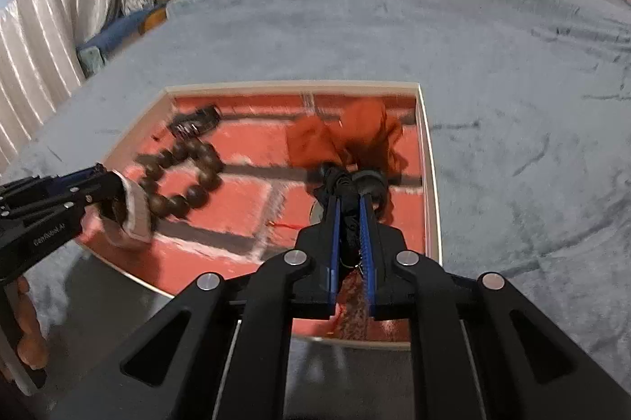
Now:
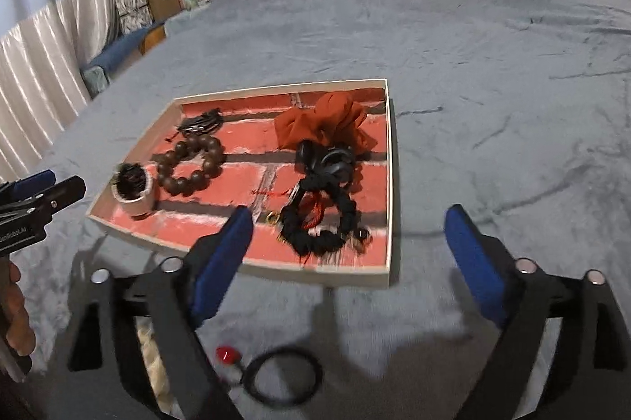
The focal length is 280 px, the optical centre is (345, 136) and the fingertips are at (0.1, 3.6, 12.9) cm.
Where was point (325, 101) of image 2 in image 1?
[354, 114]
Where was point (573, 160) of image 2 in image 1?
[613, 193]
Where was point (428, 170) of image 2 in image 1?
[467, 199]
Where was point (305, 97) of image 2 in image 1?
[321, 99]
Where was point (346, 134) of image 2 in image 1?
[377, 155]
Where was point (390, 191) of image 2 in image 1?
[428, 226]
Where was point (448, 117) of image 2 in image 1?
[484, 134]
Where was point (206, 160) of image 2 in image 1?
[202, 170]
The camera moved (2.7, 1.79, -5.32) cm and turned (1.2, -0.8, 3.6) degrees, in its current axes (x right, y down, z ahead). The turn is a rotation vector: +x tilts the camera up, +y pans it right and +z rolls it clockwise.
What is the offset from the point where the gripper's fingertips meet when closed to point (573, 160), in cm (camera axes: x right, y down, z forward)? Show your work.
Same point in image 1: (613, 193)
Lens distortion: too large to triangulate
Depth by eye ≈ 22.3 cm
Right of the camera ≈ 24.3 cm
Down from the camera ≈ 2.6 cm
Offset = (right, down, depth) - fingertips = (24.3, 2.6, 22.3) - (0.1, 3.6, 12.9) = (24.2, -1.0, 9.4) cm
Between the fingers? no
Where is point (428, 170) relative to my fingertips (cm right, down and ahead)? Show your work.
Same point in image 1: (467, 199)
Lens distortion: too large to triangulate
Depth by eye ≈ 25.9 cm
Right of the camera ≈ 7.9 cm
Down from the camera ≈ 3.3 cm
Offset = (right, down, depth) - fingertips = (7.9, 3.3, 25.9) - (0.1, 3.6, 12.9) = (7.8, -0.3, 13.0) cm
Between the fingers? no
